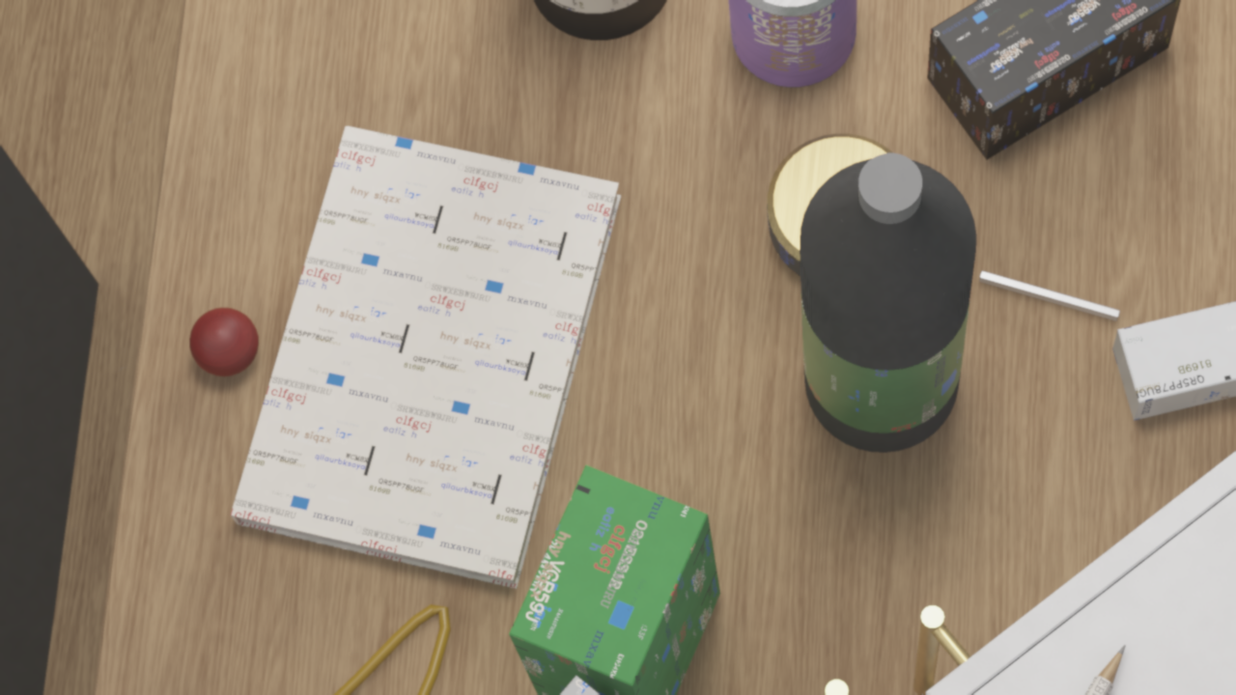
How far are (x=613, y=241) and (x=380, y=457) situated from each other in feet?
0.62

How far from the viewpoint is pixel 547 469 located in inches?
67.95

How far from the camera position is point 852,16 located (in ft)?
5.71

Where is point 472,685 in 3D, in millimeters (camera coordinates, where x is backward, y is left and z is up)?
(-1691, 81, -189)

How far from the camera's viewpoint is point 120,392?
2.67m

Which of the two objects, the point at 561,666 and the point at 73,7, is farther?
the point at 73,7

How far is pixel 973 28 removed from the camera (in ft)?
5.62

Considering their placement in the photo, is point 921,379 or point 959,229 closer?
point 959,229

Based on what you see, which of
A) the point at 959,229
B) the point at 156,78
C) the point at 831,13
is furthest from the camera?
the point at 156,78

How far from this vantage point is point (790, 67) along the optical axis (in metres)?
1.75

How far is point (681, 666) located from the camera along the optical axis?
165.5 cm

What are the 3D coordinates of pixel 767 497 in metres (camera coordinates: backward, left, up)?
(-1.713, -0.084, -0.085)

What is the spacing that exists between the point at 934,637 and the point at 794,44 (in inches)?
15.19

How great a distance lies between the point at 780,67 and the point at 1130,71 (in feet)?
0.68

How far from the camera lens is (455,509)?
1702mm

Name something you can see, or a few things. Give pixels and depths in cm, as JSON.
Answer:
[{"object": "book", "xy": [428, 356], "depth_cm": 173.1}, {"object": "bottle", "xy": [884, 301], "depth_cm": 148.6}]

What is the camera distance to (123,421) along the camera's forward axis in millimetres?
2660

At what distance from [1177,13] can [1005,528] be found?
31.1 cm
